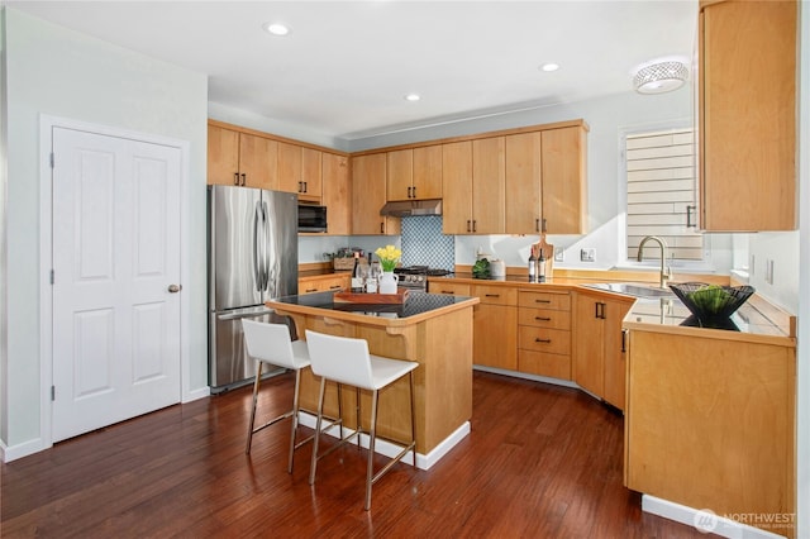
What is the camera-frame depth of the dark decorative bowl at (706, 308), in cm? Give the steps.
Edges: (669, 287), (754, 292)
Real size parallel to the image plane ≈ 39.5 cm
Size in the image = √((754 - 669)² + (292 - 287)²) = 85 px
Focal length ≈ 420 px
Depth = focal length · real size / size in the image = 420 · 39.5 / 85 = 195.2 cm
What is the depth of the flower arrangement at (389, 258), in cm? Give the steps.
Edges: (387, 244), (387, 272)
Real size parallel to the image plane ≈ 17.1 cm
Size in the image = 272 - 244 = 28 px
Depth = focal length · real size / size in the image = 420 · 17.1 / 28 = 256.5 cm
